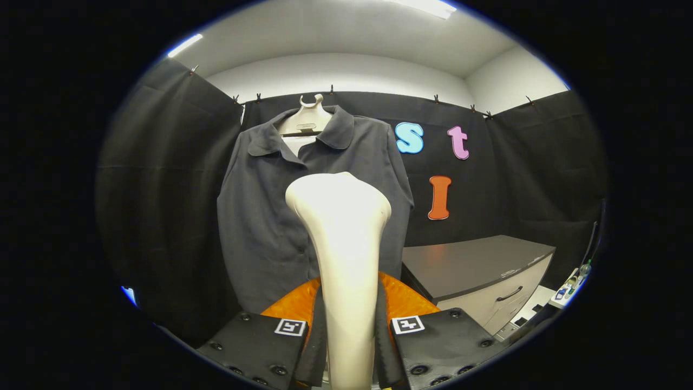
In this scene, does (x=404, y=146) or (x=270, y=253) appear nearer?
(x=270, y=253)

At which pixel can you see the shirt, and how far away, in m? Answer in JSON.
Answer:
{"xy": [260, 216], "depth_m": 0.369}

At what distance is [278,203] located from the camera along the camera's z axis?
0.38 metres

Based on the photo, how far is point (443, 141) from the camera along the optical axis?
1.10 metres

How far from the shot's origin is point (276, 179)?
1.235 ft

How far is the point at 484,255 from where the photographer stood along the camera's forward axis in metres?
0.42

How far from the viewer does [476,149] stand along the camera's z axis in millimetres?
1103

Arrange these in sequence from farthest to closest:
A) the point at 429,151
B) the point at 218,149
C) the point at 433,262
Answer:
the point at 429,151 > the point at 218,149 > the point at 433,262

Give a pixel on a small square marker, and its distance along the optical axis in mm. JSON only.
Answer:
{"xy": [407, 324], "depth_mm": 61}

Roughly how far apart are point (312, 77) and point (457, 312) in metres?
2.18

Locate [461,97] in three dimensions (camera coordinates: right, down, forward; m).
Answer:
(1.498, -1.647, 1.651)

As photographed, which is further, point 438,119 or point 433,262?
point 438,119

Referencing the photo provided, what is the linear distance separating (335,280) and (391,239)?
280 millimetres

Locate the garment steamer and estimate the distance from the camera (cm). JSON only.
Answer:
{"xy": [341, 260], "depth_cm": 10.9}

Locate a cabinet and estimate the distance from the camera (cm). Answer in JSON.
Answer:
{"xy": [476, 265], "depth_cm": 36.4}

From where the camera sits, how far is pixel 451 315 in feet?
0.20

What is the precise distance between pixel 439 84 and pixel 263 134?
8.174 feet

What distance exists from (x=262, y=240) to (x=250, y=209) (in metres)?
0.09

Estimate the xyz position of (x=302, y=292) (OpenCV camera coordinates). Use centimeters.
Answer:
(-3.4, 7.2, 10.4)

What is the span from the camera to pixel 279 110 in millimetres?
1101

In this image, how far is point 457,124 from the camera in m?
1.11
